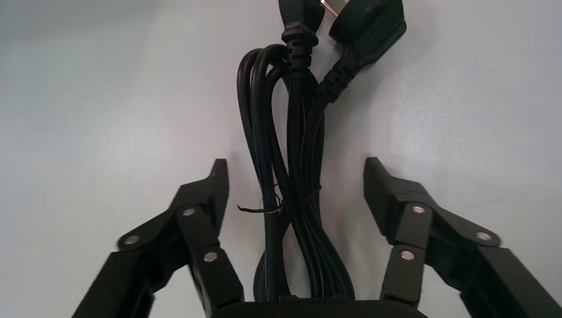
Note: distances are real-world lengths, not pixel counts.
how far between the point at (7, 138) and the point at (330, 66)
Round it. Write numbers in words.
Answer:
Twenty-one centimetres
farther from camera: the point at (357, 22) or the point at (330, 66)?
Answer:
The point at (330, 66)
Compare the depth of the point at (157, 98) and the point at (305, 101). Which is farther?
Answer:
The point at (157, 98)
Quick one: depth of the point at (211, 52)? Round it. Write numbers in words.
Answer:
Eighteen centimetres
what depth is the point at (19, 74) at
Round it. Write numbers in words.
Answer:
Nineteen centimetres
Give me the depth of the point at (7, 138). Round it. Write numbers in words.
Answer:
Twenty centimetres
Measure the straight-line distance from the point at (157, 98) to the point at (357, 22). Round it. Write numbers in words.
Answer:
Twelve centimetres
